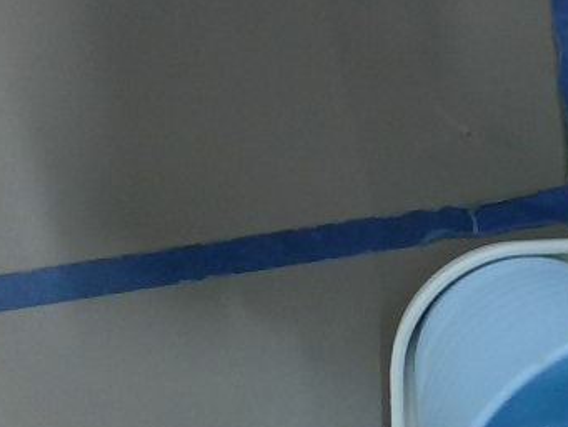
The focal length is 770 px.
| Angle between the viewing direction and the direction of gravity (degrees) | 11 degrees |
